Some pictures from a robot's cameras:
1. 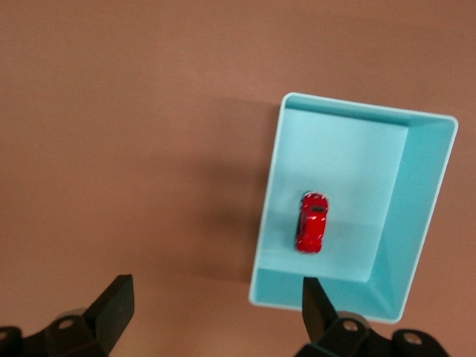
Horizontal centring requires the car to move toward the left.
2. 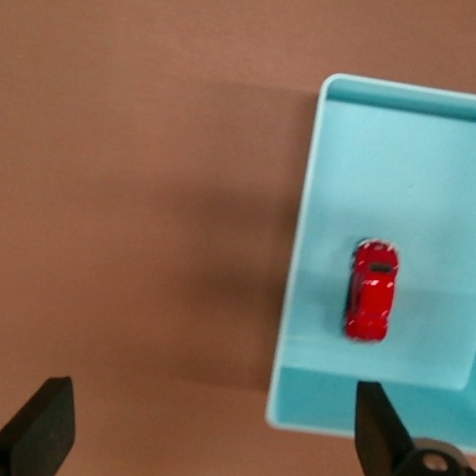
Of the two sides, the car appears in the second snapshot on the right.
